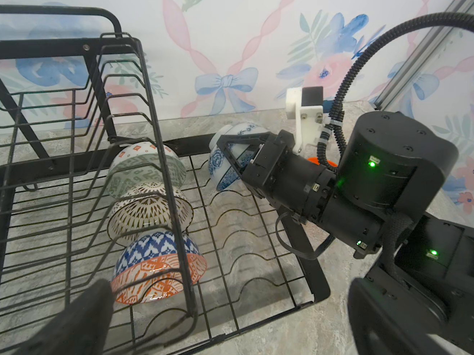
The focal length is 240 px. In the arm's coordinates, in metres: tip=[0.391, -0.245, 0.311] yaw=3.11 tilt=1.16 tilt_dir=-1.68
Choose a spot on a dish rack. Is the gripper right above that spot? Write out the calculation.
Dish rack: pixel (35, 254)
Spot straight below the gripper: (190, 345)
Gap right in the picture ≈ -0.231 m
Gap up in the picture ≈ 0.101 m
Picture right, in the arm's axes = (cos(yaw), sin(yaw)) = (cos(3.11), sin(3.11)) = (-1.000, 0.032)
Picture up, in the arm's axes = (-sin(yaw), cos(yaw)) = (-0.032, -1.000)
Move = gap right * picture right + gap up * picture up = -0.231 * (-1.000, 0.032) + 0.101 * (-0.032, -1.000) = (0.228, -0.108) m
New position = tip + move = (0.391, -0.245) + (0.228, -0.108) = (0.619, -0.353) m
Distance to move = sqrt(0.228^2 + (-0.108)^2) = 0.252 m
Lined up (within 0.02 m)? 0.252 >= 0.02, so no
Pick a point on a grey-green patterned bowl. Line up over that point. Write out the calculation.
Grey-green patterned bowl: pixel (140, 153)
Spot straight below the gripper: (190, 345)
Gap right in the picture ≈ -0.091 m
Gap up in the picture ≈ 0.192 m
Picture right, in the arm's axes = (cos(yaw), sin(yaw)) = (cos(3.11), sin(3.11)) = (-1.000, 0.032)
Picture up, in the arm's axes = (-sin(yaw), cos(yaw)) = (-0.032, -1.000)
Move = gap right * picture right + gap up * picture up = -0.091 * (-1.000, 0.032) + 0.192 * (-0.032, -1.000) = (0.085, -0.195) m
New position = tip + move = (0.391, -0.245) + (0.085, -0.195) = (0.476, -0.440) m
Distance to move = sqrt(0.085^2 + (-0.195)^2) = 0.213 m
Lined up before the move (within 0.02 m)? 0.213 >= 0.02, so no
